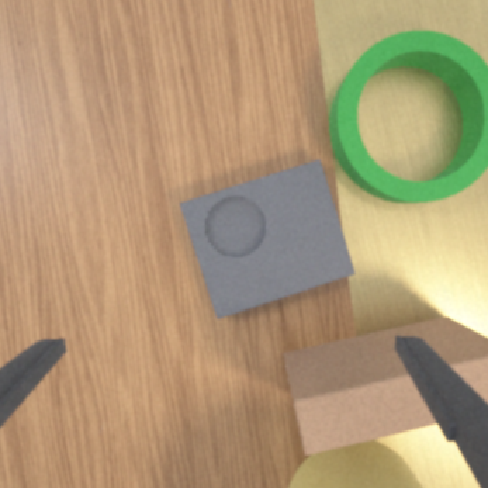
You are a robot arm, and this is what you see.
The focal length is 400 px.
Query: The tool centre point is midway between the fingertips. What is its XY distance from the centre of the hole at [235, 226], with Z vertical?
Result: About 3.1 centimetres.
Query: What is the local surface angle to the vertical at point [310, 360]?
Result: About 0°.
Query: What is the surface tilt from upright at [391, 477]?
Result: About 1°.
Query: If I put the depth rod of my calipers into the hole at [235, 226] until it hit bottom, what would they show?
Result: About 0.4 centimetres.
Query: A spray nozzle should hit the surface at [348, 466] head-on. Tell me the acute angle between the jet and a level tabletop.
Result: About 1°.
